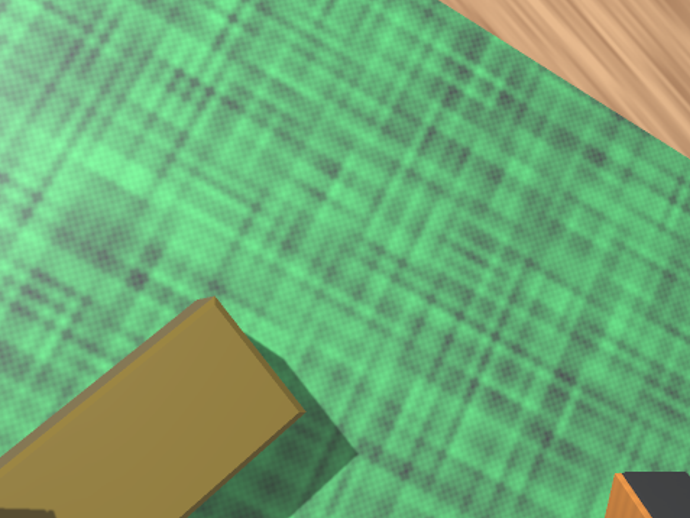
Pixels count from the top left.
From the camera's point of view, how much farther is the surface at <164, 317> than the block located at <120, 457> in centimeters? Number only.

4.2

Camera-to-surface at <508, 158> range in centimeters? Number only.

21.4

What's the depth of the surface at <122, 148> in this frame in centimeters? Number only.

17.9

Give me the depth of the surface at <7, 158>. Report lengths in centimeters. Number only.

16.9

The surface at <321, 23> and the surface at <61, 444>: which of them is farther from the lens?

surface at <321, 23>

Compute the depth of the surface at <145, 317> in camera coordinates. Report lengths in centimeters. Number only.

17.7

